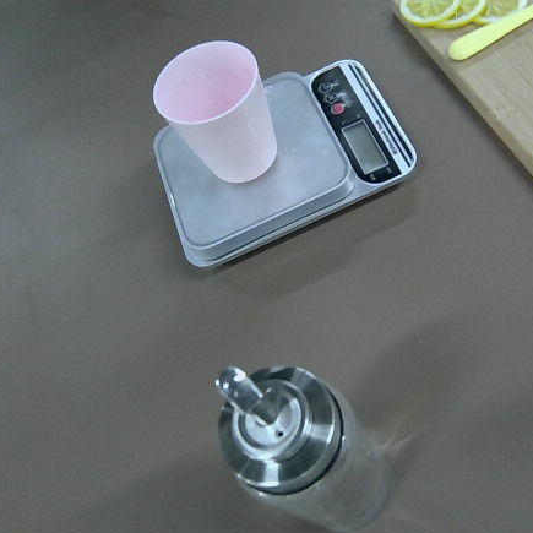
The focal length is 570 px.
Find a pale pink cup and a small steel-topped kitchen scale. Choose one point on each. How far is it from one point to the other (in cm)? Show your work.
Pale pink cup: at (207, 92), depth: about 43.8 cm
Small steel-topped kitchen scale: at (343, 147), depth: about 47.5 cm
Difference across the image: about 11.0 cm
Depth difference = 47.5 - 43.8 = 3.7 cm
Total distance = sqrt(difference across the image^2 + depth difference^2) = sqrt(11.0^2 + 3.7^2) = 11.6 cm
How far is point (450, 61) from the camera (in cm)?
49.8
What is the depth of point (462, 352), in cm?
40.2
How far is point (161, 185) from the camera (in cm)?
52.6
